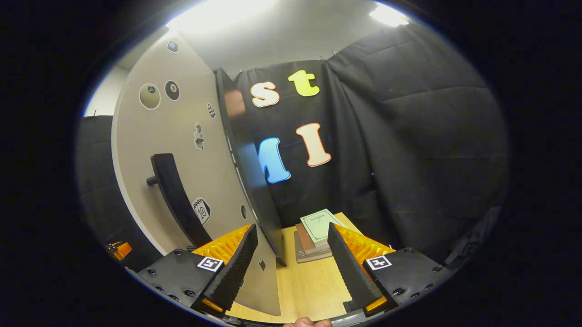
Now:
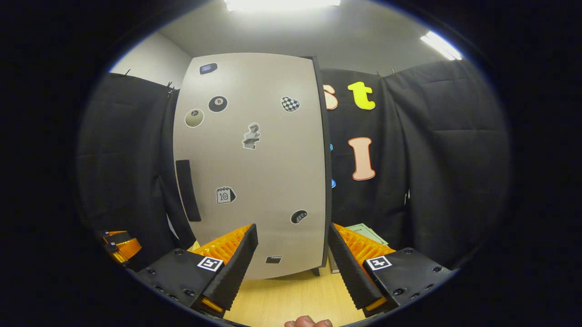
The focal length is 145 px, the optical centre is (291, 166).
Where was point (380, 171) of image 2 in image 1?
[337, 153]
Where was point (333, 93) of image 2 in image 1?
[273, 89]
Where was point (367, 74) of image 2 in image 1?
[309, 61]
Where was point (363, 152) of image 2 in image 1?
[313, 138]
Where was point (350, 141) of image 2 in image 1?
[297, 130]
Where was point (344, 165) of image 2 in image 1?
[296, 154]
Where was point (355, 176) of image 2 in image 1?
[310, 163]
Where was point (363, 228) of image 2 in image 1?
[326, 214]
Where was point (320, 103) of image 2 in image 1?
[222, 112]
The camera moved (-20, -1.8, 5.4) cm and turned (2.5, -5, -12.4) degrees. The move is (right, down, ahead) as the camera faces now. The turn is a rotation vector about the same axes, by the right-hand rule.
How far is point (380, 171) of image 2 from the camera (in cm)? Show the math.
Same point in image 1: (337, 153)
Lens distortion: too large to triangulate
Estimated depth ≈ 82.3 cm
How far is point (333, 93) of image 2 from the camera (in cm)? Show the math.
Same point in image 1: (273, 89)
Lens distortion: too large to triangulate
Estimated depth ≈ 83.6 cm
